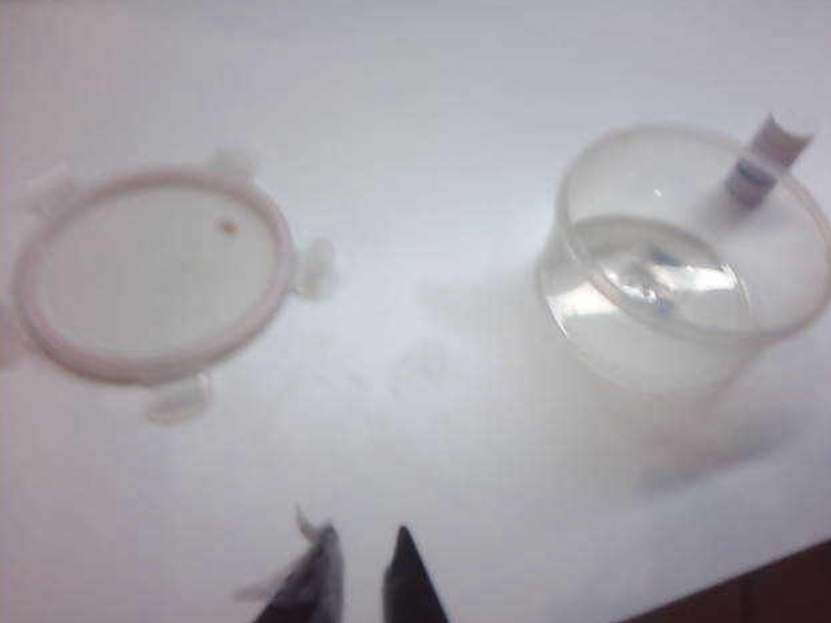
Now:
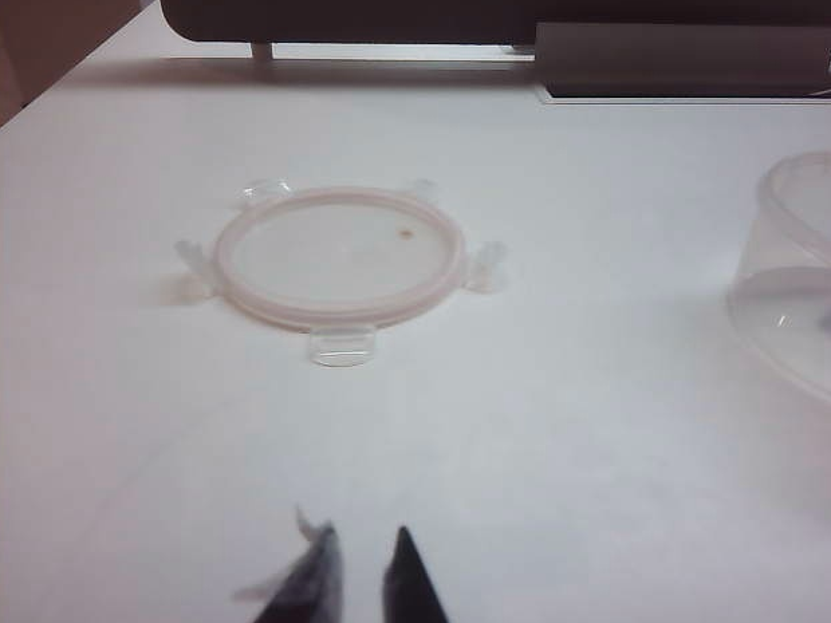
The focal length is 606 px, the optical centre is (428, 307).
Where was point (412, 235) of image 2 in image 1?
[235, 229]
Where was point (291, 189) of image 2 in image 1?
[89, 176]
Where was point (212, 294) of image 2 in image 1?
[27, 349]
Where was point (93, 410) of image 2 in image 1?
out of view
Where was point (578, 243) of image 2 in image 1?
[405, 216]
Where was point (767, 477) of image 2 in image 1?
[553, 472]
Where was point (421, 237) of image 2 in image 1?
[245, 231]
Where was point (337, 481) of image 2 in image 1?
[197, 557]
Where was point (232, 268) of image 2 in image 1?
[42, 310]
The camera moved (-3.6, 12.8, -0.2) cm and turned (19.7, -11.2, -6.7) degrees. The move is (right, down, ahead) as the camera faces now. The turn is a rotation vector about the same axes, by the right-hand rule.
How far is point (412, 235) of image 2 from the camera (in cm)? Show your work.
Match in image 1: (235, 229)
Lens distortion: small
Corrected for the turn = (235, 229) rotated by (-19.7, 11.2, 6.7) degrees = (357, 424)
Shift in y = 424 - 235 = 189 px
Pixels from centre = 424 - 307 = 117 px
Depth = (focal length * move down - pixels from centre * move ahead) / shift = (606 * 12.8 - 117 * (-0.2)) / 189 = (7756.8 - (-23.4)) / 189 = 7780.2 / 189 = 41.2 cm
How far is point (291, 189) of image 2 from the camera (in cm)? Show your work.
Match in image 1: (89, 176)
Lens distortion: small
Corrected for the turn = (89, 176) rotated by (-19.7, 11.2, 6.7) degrees = (241, 361)
Shift in y = 361 - 189 = 172 px
Pixels from centre = 361 - 307 = 54 px
Depth = (focal length * move down - pixels from centre * move ahead) / shift = (606 * 12.8 - 54 * (-0.2)) / 172 = (7756.8 - (-10.8)) / 172 = 7767.6 / 172 = 45.2 cm
